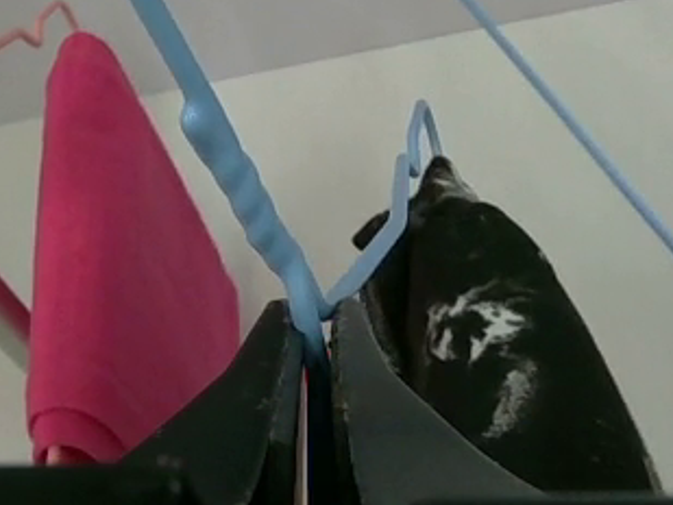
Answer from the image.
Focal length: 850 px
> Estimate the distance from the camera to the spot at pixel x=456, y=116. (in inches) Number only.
27.0
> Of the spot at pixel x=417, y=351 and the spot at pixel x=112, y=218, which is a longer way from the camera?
spot at pixel x=112, y=218
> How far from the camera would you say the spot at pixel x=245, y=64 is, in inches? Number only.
29.3
